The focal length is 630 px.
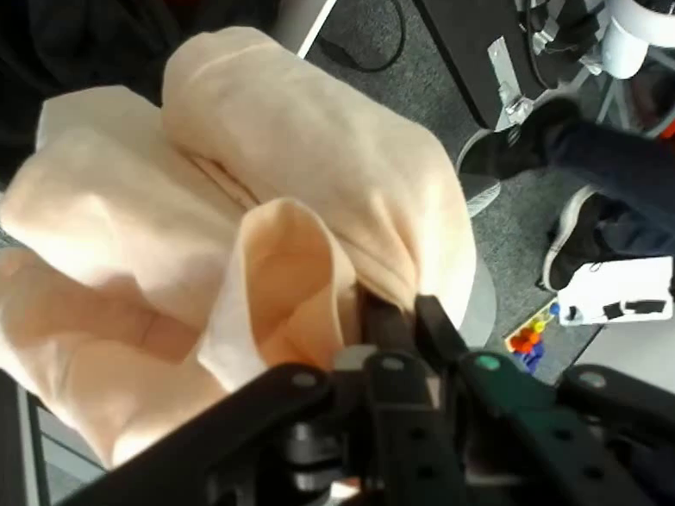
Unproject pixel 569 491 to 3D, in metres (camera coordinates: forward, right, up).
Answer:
(0.087, 0.031, -0.032)

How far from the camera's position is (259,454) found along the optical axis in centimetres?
10.6

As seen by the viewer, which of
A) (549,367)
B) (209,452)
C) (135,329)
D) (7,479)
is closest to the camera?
(209,452)

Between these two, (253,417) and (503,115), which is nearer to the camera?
(253,417)

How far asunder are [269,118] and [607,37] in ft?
1.728

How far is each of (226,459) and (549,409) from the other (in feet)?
0.175

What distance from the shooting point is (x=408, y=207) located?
0.171m

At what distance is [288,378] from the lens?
11.9 centimetres

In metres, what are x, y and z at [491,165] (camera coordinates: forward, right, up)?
(1.296, 0.307, 0.175)

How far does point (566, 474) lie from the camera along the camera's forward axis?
0.297ft

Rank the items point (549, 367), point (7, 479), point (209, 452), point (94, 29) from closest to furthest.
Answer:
point (209, 452), point (94, 29), point (7, 479), point (549, 367)

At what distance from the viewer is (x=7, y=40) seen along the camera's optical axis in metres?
0.391

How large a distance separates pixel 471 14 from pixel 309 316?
1.647 feet

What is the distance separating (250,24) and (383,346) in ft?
1.416

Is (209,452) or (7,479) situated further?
(7,479)

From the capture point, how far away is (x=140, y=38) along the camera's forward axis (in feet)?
1.347

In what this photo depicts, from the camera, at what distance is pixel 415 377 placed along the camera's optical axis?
4.84 inches

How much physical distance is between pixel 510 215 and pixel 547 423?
1742 mm

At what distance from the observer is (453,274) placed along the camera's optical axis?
0.181 meters

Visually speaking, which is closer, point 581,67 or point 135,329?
point 135,329

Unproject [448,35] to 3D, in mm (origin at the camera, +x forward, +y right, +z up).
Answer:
(578, 99, 196)

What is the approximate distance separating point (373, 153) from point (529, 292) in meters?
1.806

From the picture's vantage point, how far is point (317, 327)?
15.5 centimetres
